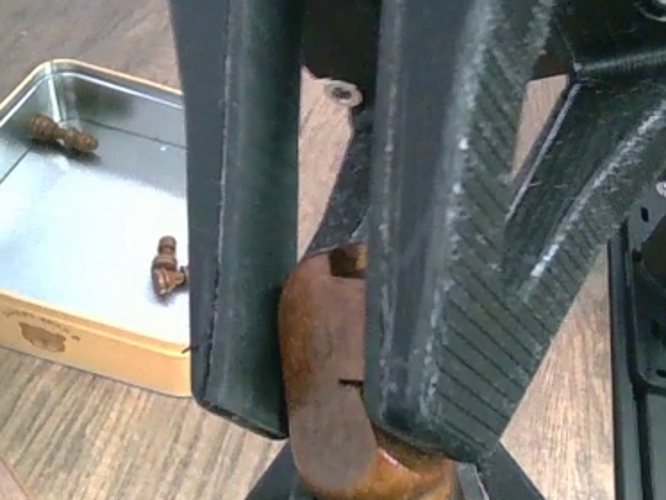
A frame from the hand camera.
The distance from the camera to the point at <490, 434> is 6.8 cm.
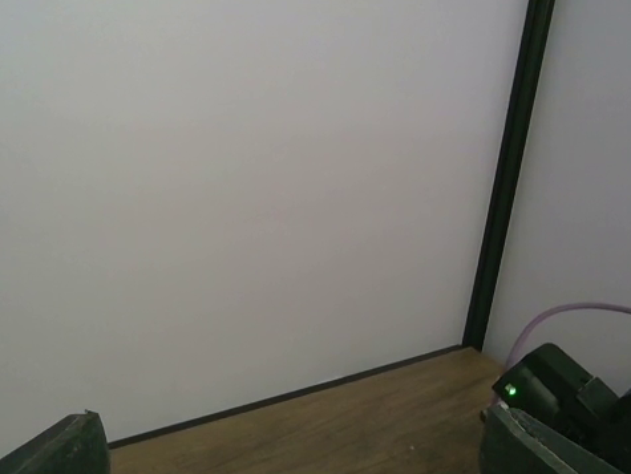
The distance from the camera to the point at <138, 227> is 61.5 cm.
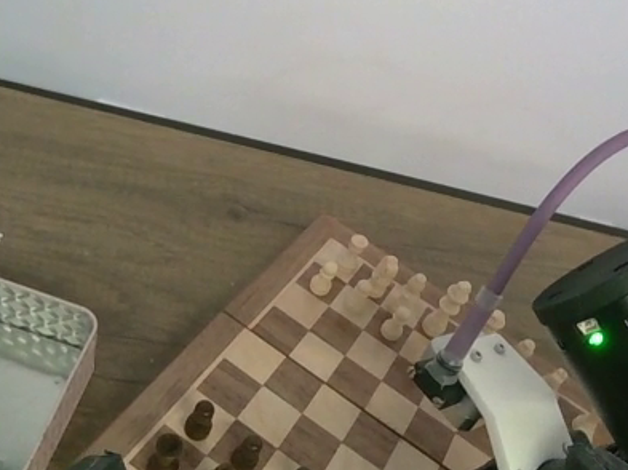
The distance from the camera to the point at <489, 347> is 29.2 cm.
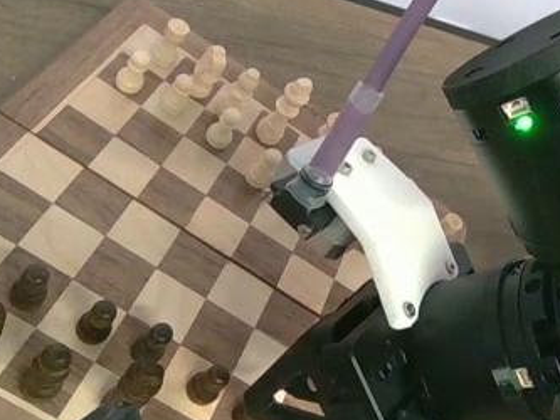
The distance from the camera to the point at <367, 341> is 22.2 cm.
